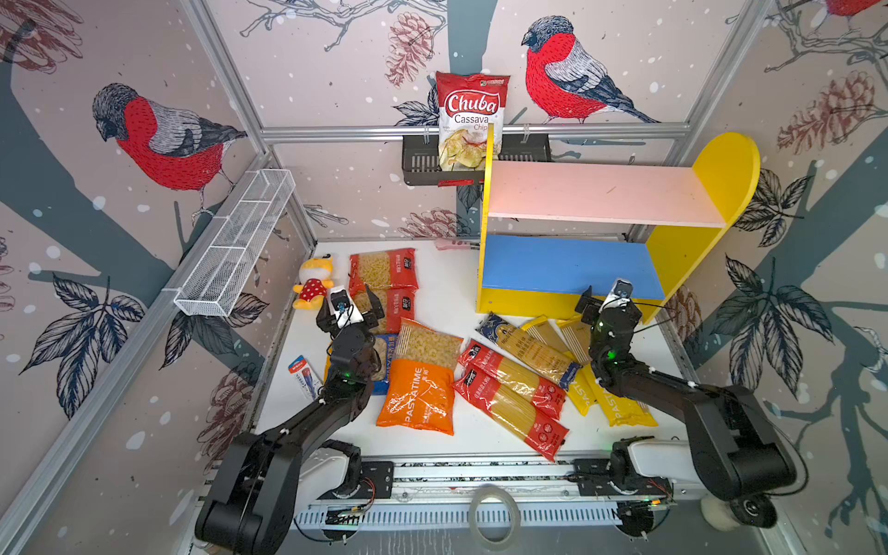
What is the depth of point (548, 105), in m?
0.930
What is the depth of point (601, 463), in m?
0.763
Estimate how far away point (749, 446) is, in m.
0.441
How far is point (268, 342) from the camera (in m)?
1.011
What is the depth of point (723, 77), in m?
0.836
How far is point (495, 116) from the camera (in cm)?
86.2
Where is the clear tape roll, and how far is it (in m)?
(491, 489), 0.738 m
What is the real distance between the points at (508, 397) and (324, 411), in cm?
45.7
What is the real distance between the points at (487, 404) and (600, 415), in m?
0.280
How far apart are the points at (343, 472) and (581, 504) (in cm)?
50.3
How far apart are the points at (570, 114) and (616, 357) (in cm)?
66.7
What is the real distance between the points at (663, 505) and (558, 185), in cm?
71.9
